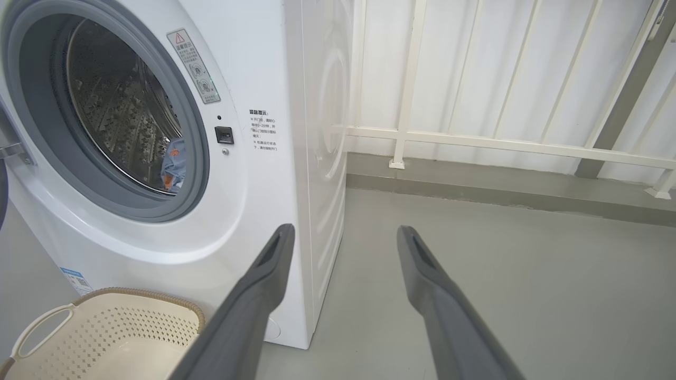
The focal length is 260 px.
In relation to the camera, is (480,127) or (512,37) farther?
(480,127)

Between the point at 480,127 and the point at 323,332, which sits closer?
the point at 323,332

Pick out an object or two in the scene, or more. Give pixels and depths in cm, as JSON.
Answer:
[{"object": "white railing", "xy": [475, 142], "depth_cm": 101.2}]

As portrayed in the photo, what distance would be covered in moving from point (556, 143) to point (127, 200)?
1413 mm

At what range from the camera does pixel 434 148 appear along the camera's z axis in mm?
1181

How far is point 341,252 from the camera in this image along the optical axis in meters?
0.78

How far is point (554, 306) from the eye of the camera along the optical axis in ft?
2.02

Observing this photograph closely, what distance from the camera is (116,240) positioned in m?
0.47

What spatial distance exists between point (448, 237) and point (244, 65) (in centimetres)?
79.7

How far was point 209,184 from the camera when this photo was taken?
0.38 meters

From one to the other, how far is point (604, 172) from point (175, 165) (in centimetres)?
163.9

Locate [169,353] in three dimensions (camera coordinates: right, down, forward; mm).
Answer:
(-349, 347, 524)

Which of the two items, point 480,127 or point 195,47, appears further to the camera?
point 480,127

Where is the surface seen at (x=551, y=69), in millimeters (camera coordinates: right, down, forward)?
(784, -433, 913)

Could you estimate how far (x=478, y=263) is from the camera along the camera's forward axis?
2.449ft

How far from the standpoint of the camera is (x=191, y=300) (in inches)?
19.49

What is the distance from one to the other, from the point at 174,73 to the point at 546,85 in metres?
1.19

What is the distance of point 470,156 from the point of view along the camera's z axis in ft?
3.85
